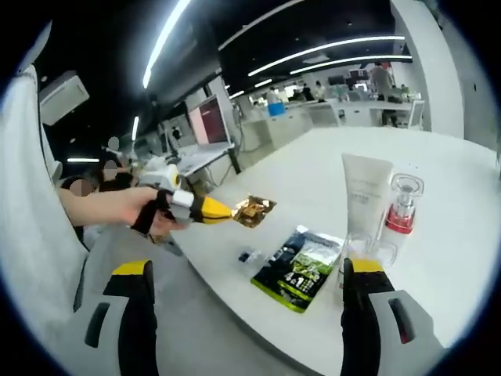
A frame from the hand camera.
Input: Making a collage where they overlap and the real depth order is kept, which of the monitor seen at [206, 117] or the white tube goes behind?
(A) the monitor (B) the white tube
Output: A
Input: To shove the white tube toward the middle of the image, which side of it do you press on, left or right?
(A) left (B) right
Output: B
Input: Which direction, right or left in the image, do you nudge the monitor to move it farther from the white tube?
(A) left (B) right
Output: A
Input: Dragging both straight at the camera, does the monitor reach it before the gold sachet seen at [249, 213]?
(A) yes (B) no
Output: B
